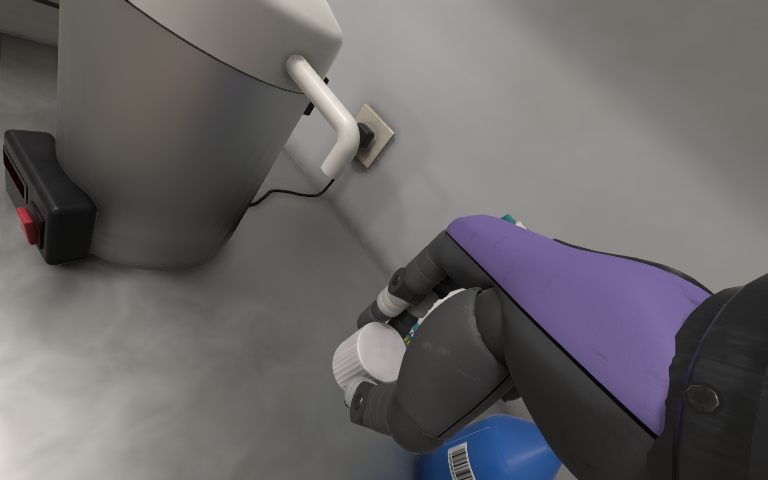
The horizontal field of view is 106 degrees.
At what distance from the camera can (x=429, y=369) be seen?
8.3cm

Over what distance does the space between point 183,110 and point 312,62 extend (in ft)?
0.329

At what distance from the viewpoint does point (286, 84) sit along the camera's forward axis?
0.741 ft

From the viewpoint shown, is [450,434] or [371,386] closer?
[450,434]

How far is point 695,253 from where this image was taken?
1.205 ft

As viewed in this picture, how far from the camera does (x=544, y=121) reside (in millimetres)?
417

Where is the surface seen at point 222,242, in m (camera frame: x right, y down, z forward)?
(-0.196, 0.003, 0.356)

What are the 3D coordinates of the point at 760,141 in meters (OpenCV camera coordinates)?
(0.416, -0.109, 0.324)

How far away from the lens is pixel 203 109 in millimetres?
212

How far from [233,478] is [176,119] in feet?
0.956

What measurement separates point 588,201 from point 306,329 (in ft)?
1.396

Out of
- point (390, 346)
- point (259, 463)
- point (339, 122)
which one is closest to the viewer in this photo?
point (390, 346)

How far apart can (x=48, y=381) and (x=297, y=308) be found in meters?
0.225

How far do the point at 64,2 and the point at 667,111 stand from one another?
0.573 m

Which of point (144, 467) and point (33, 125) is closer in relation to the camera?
point (144, 467)

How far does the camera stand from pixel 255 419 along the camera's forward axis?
285 millimetres

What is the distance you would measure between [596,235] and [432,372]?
440mm

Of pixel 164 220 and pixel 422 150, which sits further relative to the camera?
pixel 422 150

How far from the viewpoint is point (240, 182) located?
28.4cm

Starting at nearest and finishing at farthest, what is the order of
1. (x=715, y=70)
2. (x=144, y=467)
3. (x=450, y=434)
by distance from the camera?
(x=450, y=434)
(x=144, y=467)
(x=715, y=70)

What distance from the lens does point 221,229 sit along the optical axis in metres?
0.326

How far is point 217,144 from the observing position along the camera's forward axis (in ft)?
0.773

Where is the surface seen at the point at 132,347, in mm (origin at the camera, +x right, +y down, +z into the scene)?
(-226, 96, 263)
